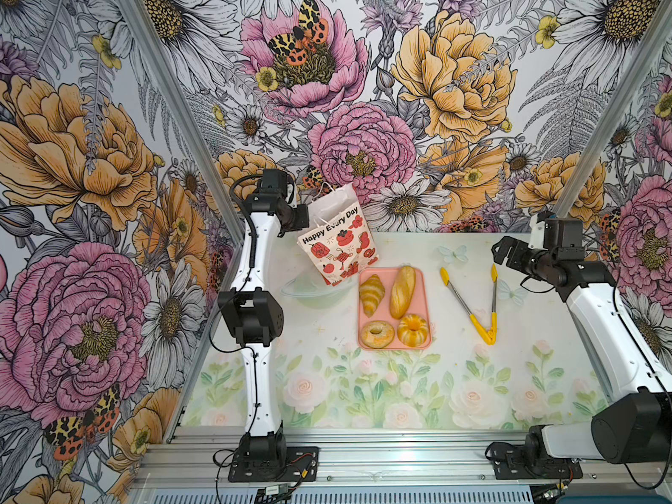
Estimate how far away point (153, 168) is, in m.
0.803
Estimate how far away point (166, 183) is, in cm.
85.0
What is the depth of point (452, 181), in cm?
109.3
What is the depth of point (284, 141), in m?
0.983
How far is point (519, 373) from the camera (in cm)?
90.1
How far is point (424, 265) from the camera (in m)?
1.139
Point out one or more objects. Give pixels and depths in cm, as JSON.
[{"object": "yellow steel tongs", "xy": [490, 335], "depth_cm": 94.5}, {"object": "bundt cake bread", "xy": [413, 329], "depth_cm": 94.4}, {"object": "long bread roll", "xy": [404, 282], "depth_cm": 104.3}, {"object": "glazed donut", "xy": [374, 334], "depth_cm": 93.4}]
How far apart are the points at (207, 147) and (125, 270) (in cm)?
46.8
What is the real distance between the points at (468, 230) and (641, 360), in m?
0.880
